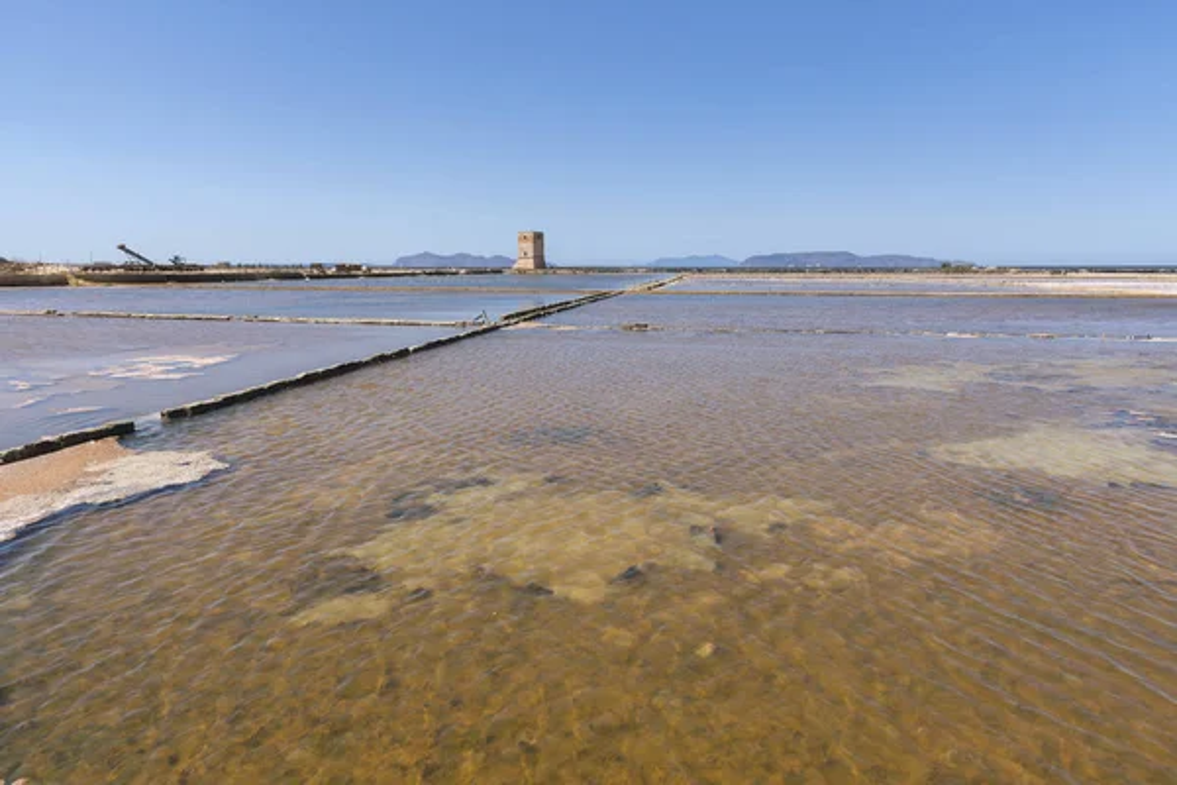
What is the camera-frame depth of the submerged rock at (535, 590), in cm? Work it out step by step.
Opposite edges: (523, 586), (553, 595)
True span across the line of sight: about 25.8 cm
Span in pixels = sqrt((553 - 523)^2 + (595 - 586)^2) = 31 px
Focal length: about 640 px
Distance from the camera = focal length * true span / span in pixels = 640 * 25.8 / 31 = 532.6 cm
